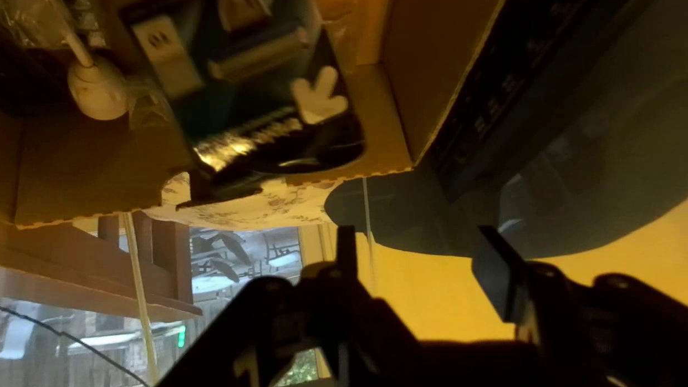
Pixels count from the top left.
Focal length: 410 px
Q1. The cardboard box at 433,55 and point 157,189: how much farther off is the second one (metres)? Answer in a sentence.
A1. The distance from the camera to point 157,189 exceeds that to the cardboard box at 433,55 by 0.05 meters.

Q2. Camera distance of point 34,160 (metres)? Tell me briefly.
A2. The depth of point 34,160 is 0.29 meters.

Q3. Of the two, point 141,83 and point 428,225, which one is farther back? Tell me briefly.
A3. For point 141,83 versus point 428,225, the deeper object is point 428,225.

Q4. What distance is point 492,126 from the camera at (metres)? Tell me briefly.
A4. The camera sees point 492,126 at a depth of 0.23 meters.

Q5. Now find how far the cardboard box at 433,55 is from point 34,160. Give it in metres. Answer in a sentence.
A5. A straight line from point 34,160 to the cardboard box at 433,55 would be 0.28 meters long.

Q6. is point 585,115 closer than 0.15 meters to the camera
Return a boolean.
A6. false

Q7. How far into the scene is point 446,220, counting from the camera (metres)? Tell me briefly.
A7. Point 446,220 lies at roughly 0.35 meters from the camera.

